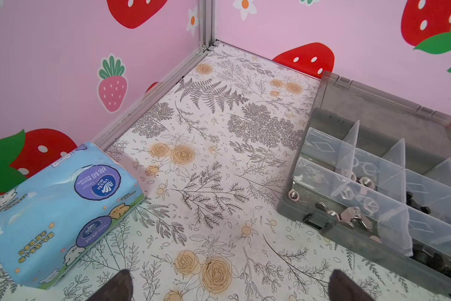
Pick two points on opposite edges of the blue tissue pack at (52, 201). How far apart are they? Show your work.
Actual span: about 10.0 cm
Opposite edges: (32, 176), (89, 248)
Apparent span = sqrt((89 - 32)^2 + (248 - 176)^2) = 92 px
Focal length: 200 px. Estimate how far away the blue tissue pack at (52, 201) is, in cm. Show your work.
Depth = focal length * actual span / apparent span = 200 * 10.0 / 92 = 21.7 cm
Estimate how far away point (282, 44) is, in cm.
52.2
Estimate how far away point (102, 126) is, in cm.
39.6
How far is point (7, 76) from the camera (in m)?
0.242
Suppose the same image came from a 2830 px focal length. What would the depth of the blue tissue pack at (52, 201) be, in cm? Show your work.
Depth = focal length * actual span / apparent span = 2830 * 10.0 / 92 = 307.6 cm
